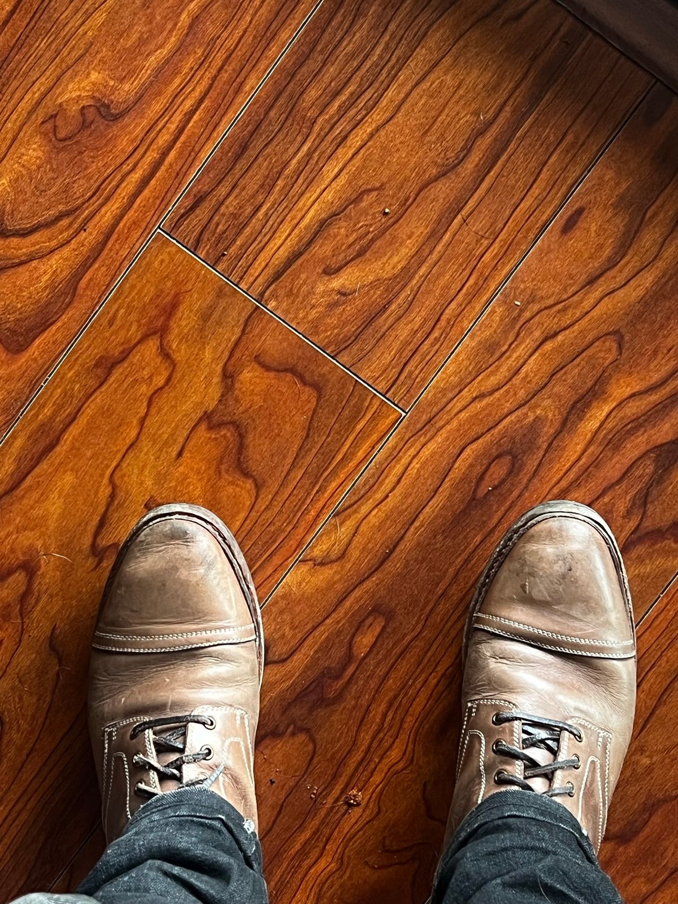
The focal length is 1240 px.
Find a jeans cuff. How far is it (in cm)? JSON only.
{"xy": [524, 810], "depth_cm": 75.1}
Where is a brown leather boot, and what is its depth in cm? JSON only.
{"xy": [548, 667], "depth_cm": 80.8}
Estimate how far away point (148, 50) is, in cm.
81.7
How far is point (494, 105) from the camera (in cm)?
81.4
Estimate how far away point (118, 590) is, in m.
0.800
